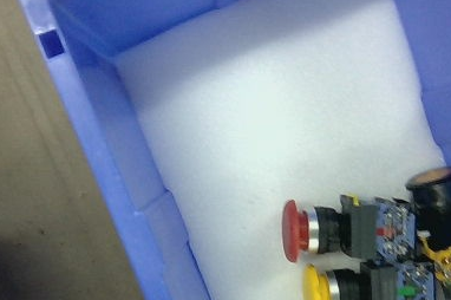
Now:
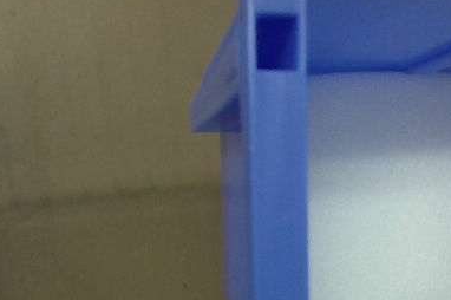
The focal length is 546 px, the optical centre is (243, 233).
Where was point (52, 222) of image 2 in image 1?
out of view
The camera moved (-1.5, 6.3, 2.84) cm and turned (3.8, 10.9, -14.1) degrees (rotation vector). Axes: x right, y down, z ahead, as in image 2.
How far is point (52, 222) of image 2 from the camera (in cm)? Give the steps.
Same point in image 1: out of view, so can't triangulate
Depth ~ 32.7 cm
